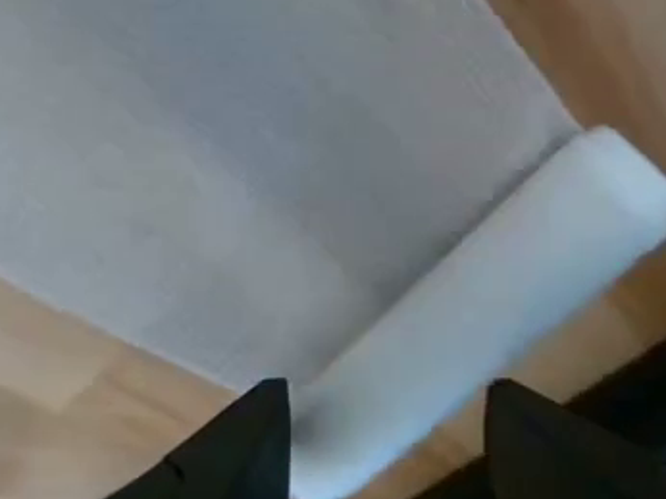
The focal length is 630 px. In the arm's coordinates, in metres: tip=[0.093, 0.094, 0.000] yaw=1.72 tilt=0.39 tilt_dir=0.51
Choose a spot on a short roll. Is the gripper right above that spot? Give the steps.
Short roll: pixel (495, 311)
Spot straight below the gripper: (398, 402)
Gap right in the image ≈ 0.016 m
Gap up in the image ≈ 0.017 m
Image right, in the arm's axes = (cos(yaw), sin(yaw)) = (cos(1.72), sin(1.72)) = (-0.149, 0.989)
Image up, in the arm's axes = (-sin(yaw), cos(yaw)) = (-0.989, -0.149)
Move = gap right · image right + gap up · image up = 0.016 · (-0.149, 0.989) + 0.017 · (-0.989, -0.149) = (-0.019, 0.013) m
Target = tip + move = (0.093, 0.094) + (-0.019, 0.013) = (0.074, 0.107) m
Length of the move = √((-0.019)² + 0.013²) = 0.023 m
Lined up (within 0.02 m)? 0.023 ≥ 0.02, so no
